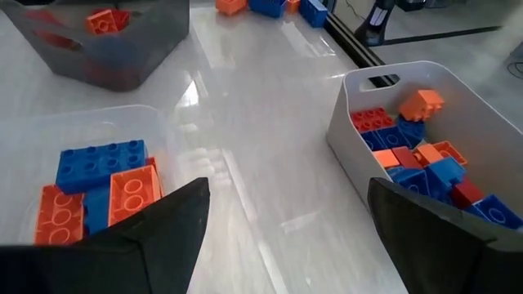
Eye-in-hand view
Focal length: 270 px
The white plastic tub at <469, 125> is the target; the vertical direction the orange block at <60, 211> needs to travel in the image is up.
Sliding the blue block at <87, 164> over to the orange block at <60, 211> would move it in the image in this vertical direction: down.
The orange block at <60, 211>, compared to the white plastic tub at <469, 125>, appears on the left side in the image.
